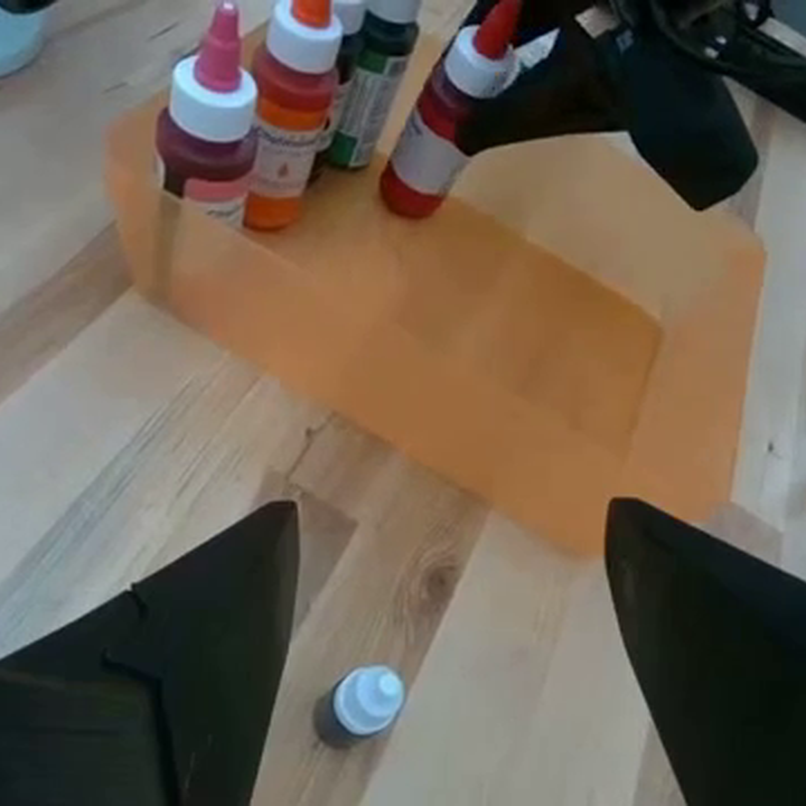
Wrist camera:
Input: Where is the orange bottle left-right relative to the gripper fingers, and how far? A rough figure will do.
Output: Left: 2 inches
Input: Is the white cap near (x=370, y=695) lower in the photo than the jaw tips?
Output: Yes
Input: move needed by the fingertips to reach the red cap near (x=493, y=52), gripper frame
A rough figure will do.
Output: Right: 1 inch, up: 4 inches, forward: 9 inches
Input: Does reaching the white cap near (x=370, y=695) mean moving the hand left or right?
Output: Left
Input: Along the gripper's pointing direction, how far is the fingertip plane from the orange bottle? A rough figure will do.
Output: 8 inches
